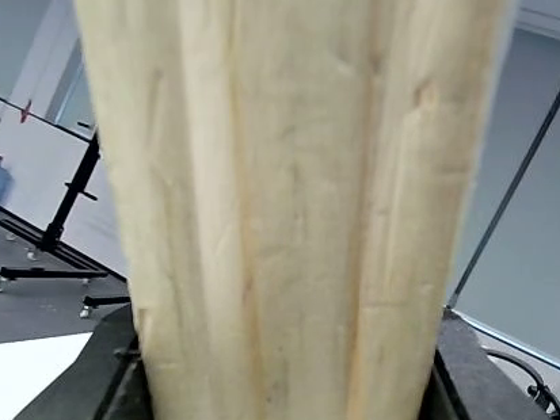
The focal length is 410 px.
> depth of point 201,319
That's 5.9 centimeters.
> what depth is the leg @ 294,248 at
Around 5.6 centimeters.
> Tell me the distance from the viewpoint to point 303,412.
Its depth is about 6.2 centimeters.
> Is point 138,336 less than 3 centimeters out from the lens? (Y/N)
N
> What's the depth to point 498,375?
Somewhere near 5.9 centimeters.
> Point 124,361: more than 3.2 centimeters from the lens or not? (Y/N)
Y
